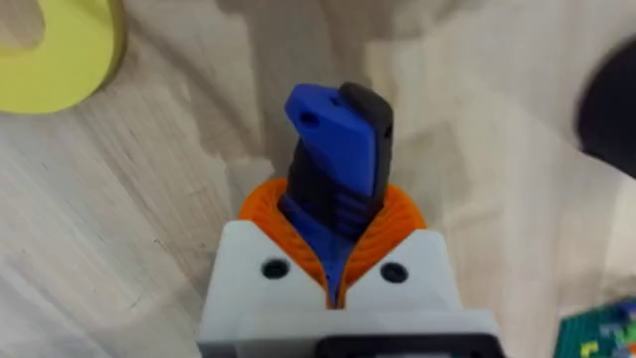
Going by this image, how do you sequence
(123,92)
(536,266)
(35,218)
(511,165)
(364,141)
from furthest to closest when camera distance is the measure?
(536,266), (511,165), (35,218), (123,92), (364,141)

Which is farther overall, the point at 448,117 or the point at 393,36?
the point at 448,117

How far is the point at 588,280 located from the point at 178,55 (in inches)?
14.77

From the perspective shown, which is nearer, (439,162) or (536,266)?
(439,162)

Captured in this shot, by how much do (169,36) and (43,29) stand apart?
2.06 inches

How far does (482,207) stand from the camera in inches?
10.23

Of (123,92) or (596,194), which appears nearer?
(123,92)

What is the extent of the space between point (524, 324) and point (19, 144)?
412mm

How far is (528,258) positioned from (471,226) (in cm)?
7.1

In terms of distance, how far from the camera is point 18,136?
0.604 ft

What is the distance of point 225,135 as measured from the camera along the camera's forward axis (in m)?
0.202

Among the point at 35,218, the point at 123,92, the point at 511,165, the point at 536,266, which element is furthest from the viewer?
the point at 536,266

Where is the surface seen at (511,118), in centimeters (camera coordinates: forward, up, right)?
(22.7, 3.4, 11.8)

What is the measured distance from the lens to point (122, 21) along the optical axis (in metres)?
0.162

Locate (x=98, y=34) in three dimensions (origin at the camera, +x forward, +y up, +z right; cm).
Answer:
(15.4, 5.9, -9.4)

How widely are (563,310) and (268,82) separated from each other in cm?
34.7

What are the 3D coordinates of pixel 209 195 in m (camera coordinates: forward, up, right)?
(0.219, -0.013, -0.068)

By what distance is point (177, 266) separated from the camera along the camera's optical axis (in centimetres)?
24.2

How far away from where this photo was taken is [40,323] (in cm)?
24.9

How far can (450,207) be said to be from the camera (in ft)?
0.836

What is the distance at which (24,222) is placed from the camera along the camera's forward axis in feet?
0.683

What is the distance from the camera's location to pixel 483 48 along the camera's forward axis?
0.662ft
